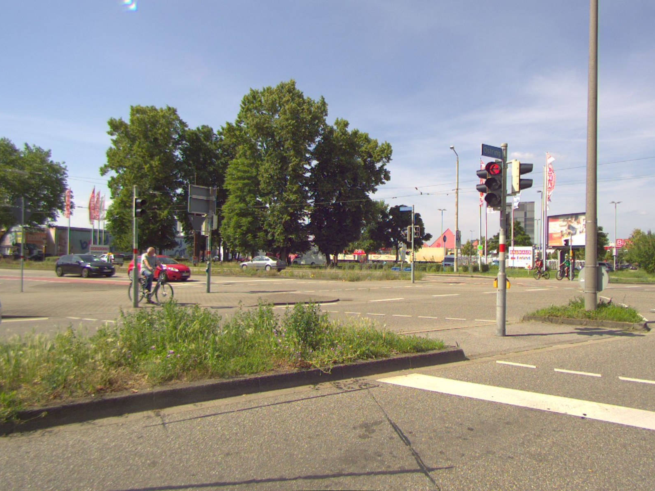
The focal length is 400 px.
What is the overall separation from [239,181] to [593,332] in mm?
47833

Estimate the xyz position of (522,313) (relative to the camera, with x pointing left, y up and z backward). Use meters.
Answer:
(-4.46, -1.49, -9.09)

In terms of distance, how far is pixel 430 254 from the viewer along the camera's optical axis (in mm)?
74774

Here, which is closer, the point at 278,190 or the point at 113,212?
the point at 278,190

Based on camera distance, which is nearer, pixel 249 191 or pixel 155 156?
pixel 249 191

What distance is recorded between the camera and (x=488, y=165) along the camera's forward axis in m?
7.32

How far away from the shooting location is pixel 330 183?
48.9 m

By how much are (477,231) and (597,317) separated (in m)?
36.5

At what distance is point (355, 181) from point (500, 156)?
154 ft

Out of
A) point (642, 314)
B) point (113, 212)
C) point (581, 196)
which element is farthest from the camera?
point (113, 212)

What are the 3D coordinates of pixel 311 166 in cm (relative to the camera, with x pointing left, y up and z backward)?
(205, 969, -5163)

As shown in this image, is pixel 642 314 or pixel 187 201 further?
pixel 187 201

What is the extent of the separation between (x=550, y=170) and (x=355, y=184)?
22846mm

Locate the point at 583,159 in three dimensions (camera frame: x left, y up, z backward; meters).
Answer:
(-5.58, 1.80, -8.66)

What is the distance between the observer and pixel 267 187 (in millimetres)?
51068

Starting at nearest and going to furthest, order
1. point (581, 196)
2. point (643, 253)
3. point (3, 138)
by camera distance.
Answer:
point (581, 196)
point (643, 253)
point (3, 138)

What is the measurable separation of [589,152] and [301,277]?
683 inches

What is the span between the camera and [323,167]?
51.0 metres

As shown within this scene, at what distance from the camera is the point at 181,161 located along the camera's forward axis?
58.7 m

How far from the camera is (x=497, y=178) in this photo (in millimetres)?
7268

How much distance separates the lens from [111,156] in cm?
6199

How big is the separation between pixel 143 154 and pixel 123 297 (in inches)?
1871

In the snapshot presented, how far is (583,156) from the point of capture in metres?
8.76
